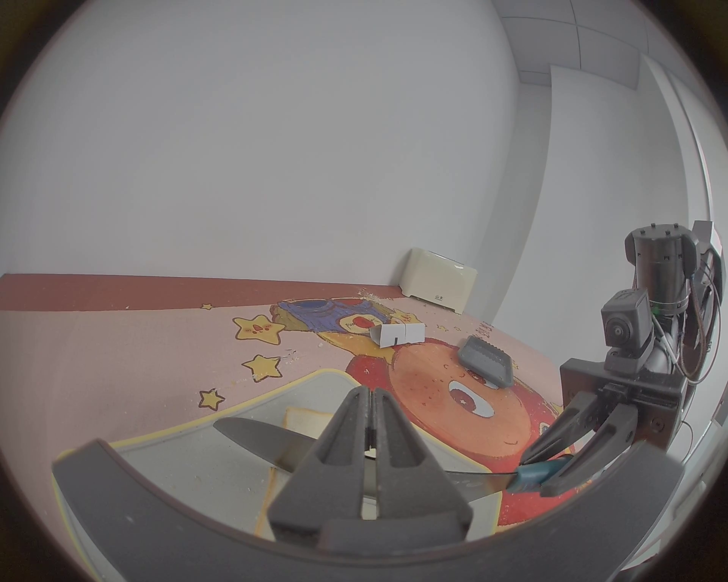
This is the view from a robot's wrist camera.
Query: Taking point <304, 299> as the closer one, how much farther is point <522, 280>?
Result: 58.7cm.
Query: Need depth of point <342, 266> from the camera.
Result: 49.0cm.
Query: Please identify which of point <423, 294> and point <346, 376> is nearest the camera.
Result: Point <346, 376>.
